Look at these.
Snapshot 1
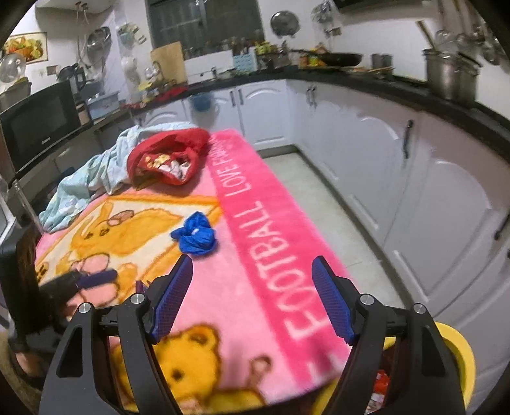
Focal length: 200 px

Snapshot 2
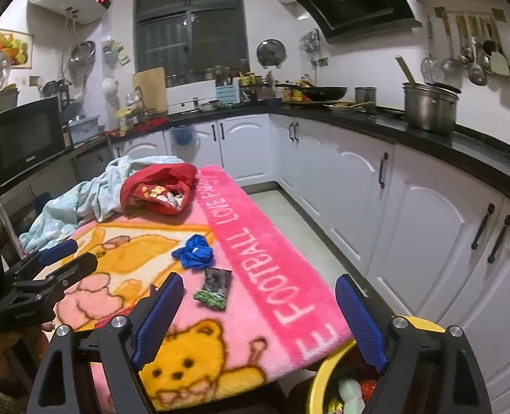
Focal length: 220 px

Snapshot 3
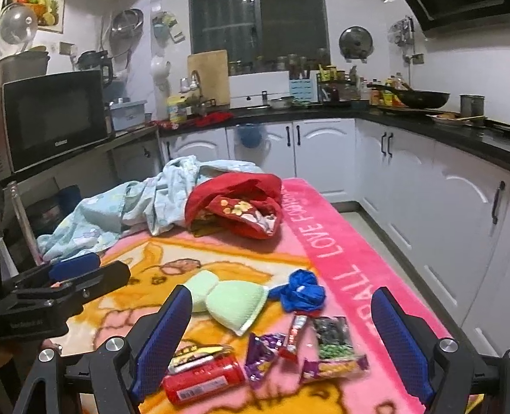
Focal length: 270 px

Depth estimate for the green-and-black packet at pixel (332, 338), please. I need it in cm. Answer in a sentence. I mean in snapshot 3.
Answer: It's about 28.0 cm away.
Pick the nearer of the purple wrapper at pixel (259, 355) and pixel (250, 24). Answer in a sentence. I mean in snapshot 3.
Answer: It's the purple wrapper at pixel (259, 355).
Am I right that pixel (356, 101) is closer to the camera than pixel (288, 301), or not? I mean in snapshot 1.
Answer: No.
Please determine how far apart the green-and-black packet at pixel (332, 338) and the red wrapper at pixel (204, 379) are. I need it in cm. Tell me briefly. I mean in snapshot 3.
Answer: Straight line: 15.6 cm.
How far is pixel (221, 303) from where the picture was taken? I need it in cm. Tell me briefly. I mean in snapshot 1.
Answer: Estimated at 22.0 cm.
